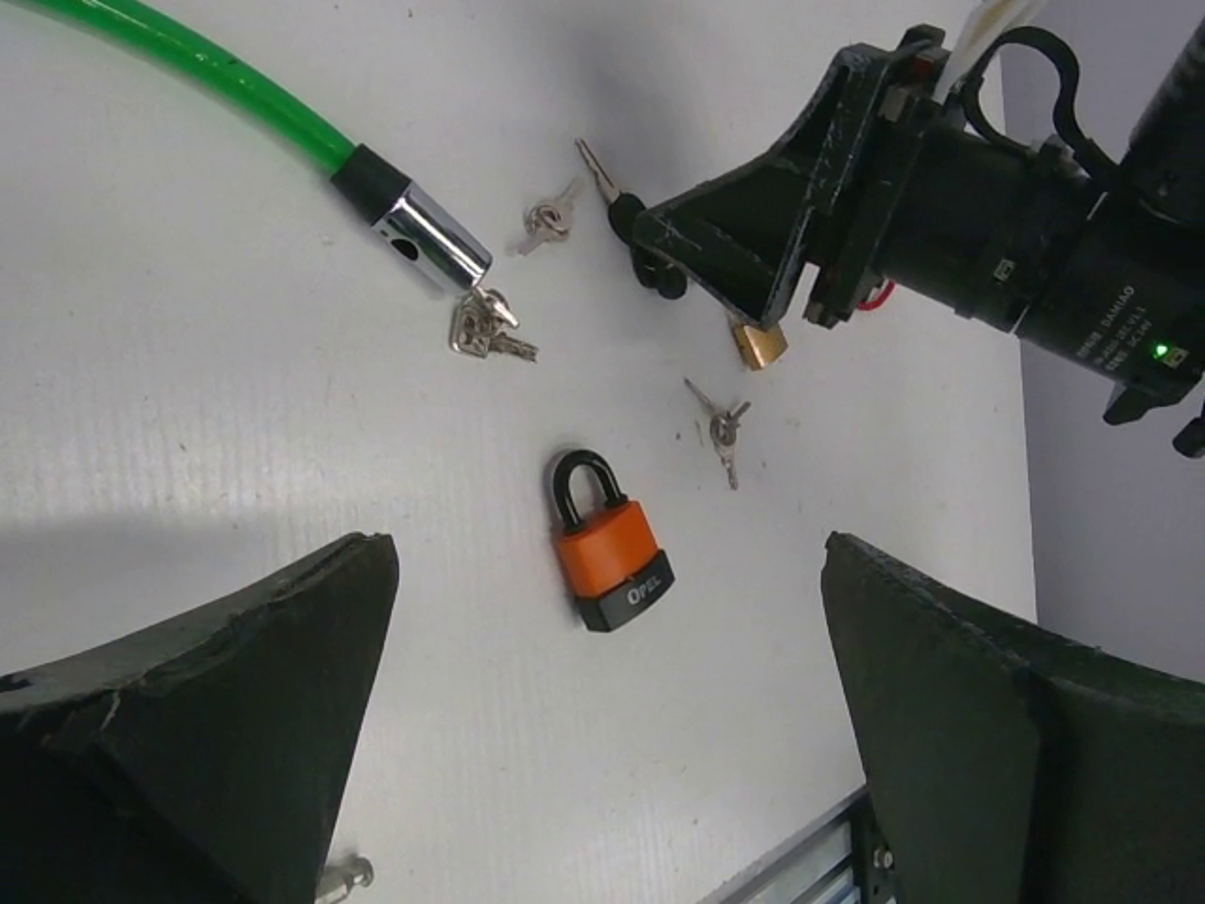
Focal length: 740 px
Would you say the orange padlock at [612, 560] is wider than 1 in? Yep.
How far into the scene is the orange padlock at [612, 560], counting from the camera, in inches? 11.9 in.
What's the range from the camera to the small key at [550, 221], in inches? 12.2 in.
The orange padlock at [612, 560] — how long is it, in inches? 2.8 in.
